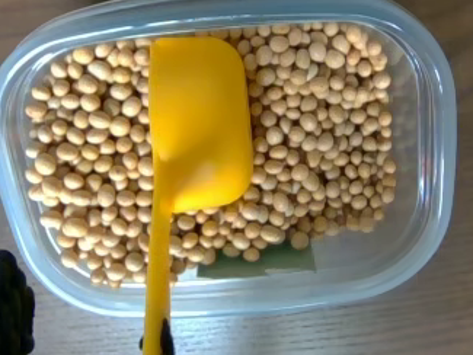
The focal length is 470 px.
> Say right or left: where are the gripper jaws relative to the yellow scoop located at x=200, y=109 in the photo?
Right
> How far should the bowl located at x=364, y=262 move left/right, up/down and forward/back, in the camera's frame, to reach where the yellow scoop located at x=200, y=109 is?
0.06m left, then 0.06m up, then 0.03m back
